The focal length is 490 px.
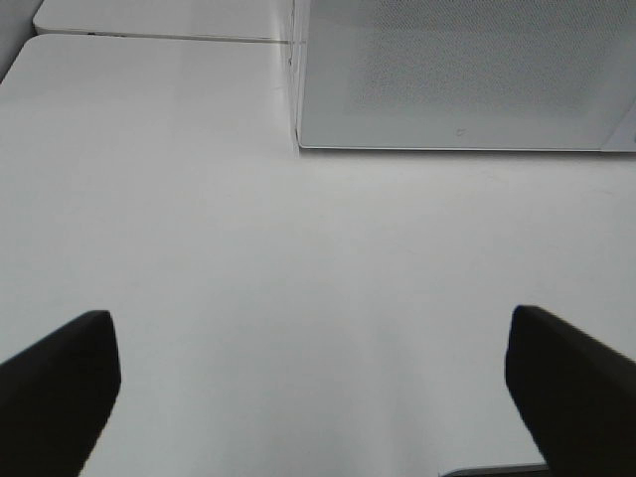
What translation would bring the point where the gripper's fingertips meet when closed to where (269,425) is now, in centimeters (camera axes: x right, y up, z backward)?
(-3.2, -11.4, -22.4)

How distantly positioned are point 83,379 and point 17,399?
0.072 ft

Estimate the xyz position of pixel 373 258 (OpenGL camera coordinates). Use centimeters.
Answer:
(5.2, -3.8, -44.8)

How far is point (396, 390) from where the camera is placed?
369 mm

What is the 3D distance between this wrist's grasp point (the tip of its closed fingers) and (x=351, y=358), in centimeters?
27.6

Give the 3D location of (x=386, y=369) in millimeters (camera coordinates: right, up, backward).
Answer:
(54, -117, -379)

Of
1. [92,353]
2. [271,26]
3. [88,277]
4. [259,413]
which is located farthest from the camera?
[271,26]

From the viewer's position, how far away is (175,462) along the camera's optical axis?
325 millimetres

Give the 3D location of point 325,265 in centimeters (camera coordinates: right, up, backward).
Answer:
(0.8, -4.4, -44.0)

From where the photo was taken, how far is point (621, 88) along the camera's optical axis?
0.496 metres

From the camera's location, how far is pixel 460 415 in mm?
360

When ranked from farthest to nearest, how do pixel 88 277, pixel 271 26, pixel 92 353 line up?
1. pixel 271 26
2. pixel 88 277
3. pixel 92 353

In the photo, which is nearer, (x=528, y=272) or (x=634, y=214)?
(x=528, y=272)

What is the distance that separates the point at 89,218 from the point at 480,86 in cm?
39.2

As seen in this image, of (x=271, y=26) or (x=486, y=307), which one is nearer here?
(x=486, y=307)

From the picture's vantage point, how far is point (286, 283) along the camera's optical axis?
1.391 ft

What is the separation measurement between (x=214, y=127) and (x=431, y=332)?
1.066 feet

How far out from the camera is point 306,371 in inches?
14.70

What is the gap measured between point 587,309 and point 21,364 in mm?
449

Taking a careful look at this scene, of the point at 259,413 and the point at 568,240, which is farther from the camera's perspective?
the point at 568,240

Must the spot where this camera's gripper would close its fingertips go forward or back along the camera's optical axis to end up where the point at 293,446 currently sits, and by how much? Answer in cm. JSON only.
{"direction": "forward", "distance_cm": 21.6}

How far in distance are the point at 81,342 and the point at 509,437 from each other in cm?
33.9

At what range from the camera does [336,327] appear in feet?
1.313

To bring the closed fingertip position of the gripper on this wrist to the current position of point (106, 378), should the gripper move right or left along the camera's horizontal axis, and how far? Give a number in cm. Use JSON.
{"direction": "left", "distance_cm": 4.8}

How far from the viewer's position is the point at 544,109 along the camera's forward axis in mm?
509

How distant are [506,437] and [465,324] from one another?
0.090 meters

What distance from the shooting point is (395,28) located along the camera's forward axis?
1.410ft
